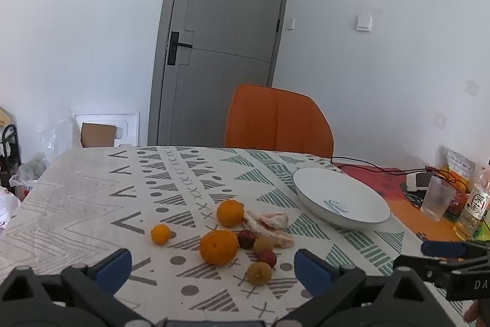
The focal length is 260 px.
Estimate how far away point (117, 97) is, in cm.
156.5
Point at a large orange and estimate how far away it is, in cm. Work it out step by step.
Location: (219, 245)
Edge pixels: (199, 247), (238, 247)
Span in the image = 238 - 199 = 39 px
Actual span ≈ 4.4 cm
Depth = focal length * actual span / span in the image = 260 * 4.4 / 39 = 29.3 cm
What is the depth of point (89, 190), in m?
0.38
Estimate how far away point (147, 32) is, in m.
1.41
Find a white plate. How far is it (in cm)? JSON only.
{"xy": [338, 198], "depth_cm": 48.0}
